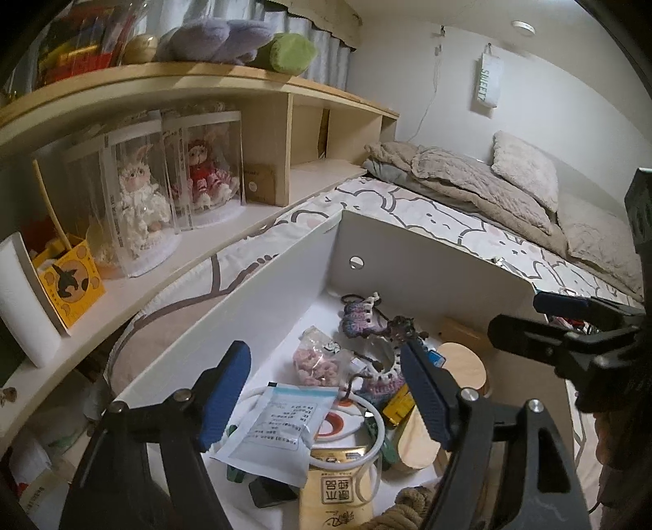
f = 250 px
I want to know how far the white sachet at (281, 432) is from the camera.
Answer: About 14.5 cm
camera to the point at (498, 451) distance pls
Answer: About 13.8 cm
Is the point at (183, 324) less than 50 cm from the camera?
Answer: Yep
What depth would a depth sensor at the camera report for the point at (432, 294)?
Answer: About 29.7 cm
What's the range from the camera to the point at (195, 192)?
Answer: About 41.1 cm
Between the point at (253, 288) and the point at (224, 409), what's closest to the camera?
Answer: The point at (224, 409)
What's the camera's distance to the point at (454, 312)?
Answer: About 29.3 cm
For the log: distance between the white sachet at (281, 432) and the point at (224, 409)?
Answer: About 8.8 cm
